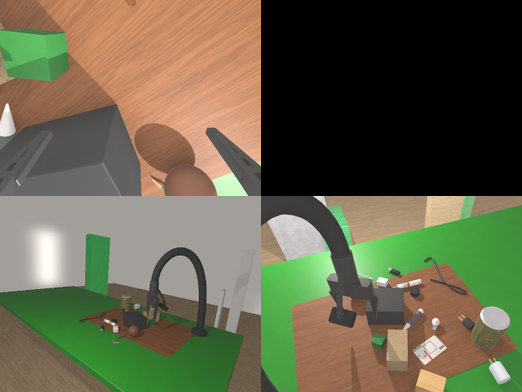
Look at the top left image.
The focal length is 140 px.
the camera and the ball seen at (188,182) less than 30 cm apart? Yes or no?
yes
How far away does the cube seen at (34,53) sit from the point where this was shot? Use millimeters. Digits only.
97
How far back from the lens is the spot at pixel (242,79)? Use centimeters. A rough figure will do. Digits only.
13
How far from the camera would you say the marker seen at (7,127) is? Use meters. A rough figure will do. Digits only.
0.15
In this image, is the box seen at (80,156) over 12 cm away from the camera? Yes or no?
no
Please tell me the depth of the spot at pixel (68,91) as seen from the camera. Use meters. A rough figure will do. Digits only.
0.14
